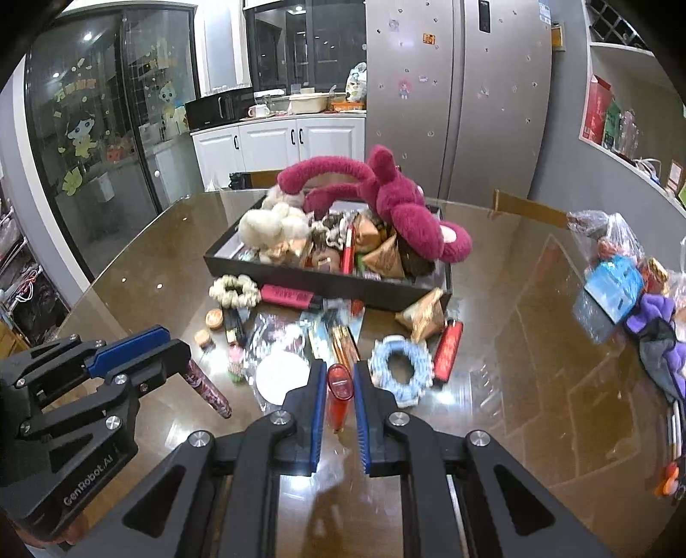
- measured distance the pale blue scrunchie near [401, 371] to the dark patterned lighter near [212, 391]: 17.3cm.
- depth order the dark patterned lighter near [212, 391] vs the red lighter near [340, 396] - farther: The dark patterned lighter.
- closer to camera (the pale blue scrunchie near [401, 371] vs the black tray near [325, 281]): The pale blue scrunchie.
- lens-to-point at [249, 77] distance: 149.4cm.
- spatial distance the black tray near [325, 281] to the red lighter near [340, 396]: 18.6cm.
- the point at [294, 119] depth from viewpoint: 141.7cm.
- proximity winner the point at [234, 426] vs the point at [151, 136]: The point at [234, 426].
